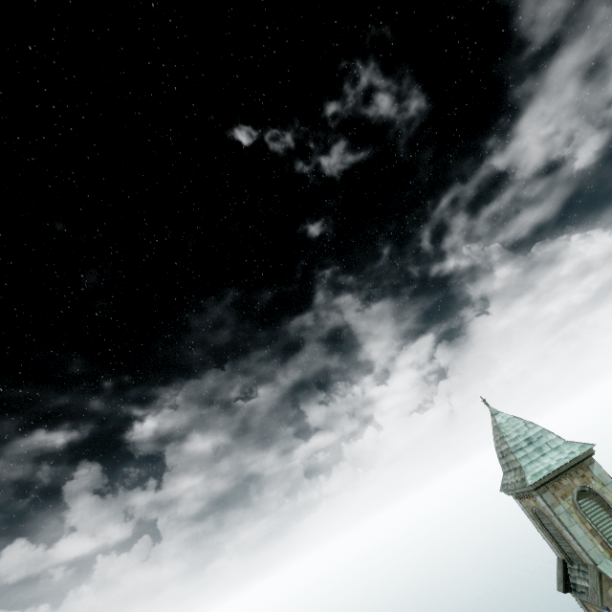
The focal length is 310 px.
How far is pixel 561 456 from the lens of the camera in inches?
868

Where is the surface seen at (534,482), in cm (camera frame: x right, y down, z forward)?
(1581, 1223, 2122)

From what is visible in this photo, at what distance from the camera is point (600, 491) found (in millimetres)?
20719

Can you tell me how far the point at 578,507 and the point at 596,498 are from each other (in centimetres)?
146

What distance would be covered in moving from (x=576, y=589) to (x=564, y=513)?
5.58 m

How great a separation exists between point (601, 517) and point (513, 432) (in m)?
6.43

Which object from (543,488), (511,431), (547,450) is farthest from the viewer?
(511,431)

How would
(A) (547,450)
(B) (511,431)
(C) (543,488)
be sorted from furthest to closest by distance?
(B) (511,431) > (A) (547,450) > (C) (543,488)

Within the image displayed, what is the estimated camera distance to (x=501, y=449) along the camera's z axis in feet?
83.0

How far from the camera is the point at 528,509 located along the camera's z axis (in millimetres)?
23750

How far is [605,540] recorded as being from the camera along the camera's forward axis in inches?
760

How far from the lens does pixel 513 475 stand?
24.0 metres

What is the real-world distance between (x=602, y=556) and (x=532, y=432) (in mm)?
7541

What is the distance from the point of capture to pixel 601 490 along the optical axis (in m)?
20.8

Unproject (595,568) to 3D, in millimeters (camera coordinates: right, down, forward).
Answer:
(17739, 16097, 18766)

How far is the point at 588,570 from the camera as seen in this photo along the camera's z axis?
19.3m

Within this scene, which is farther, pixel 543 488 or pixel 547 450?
pixel 547 450

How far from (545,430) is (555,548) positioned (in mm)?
8258

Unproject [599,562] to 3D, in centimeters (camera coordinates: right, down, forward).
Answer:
(1808, 1584, 1888)

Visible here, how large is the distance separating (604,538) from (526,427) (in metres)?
7.24

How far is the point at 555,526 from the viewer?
21.2 meters
